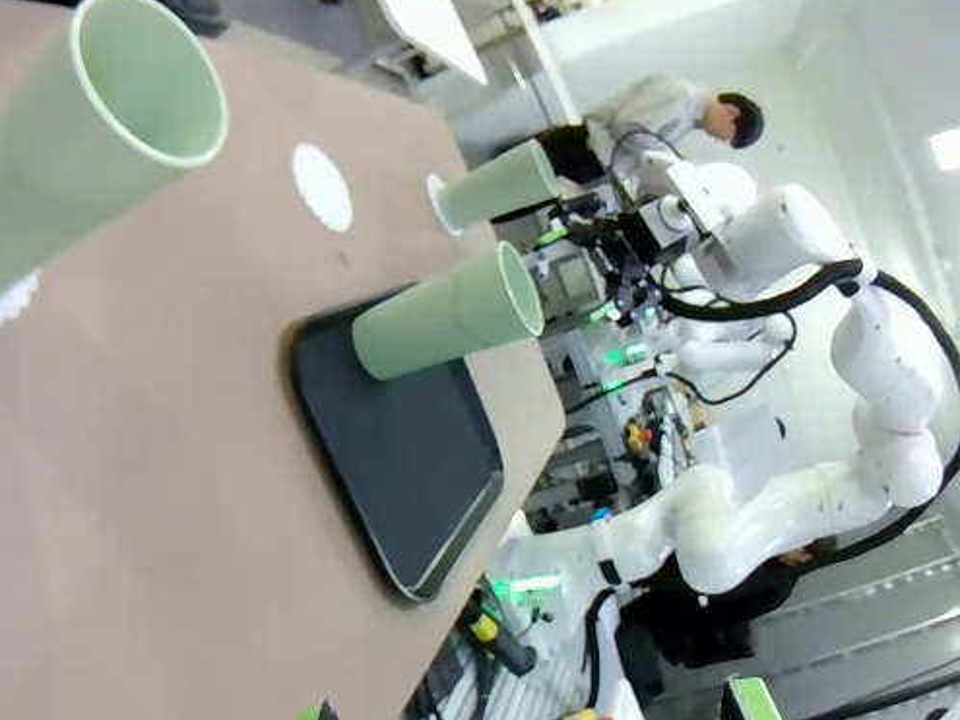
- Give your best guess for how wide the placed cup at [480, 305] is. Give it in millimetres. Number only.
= 71
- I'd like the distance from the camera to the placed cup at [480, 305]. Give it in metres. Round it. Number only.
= 0.57
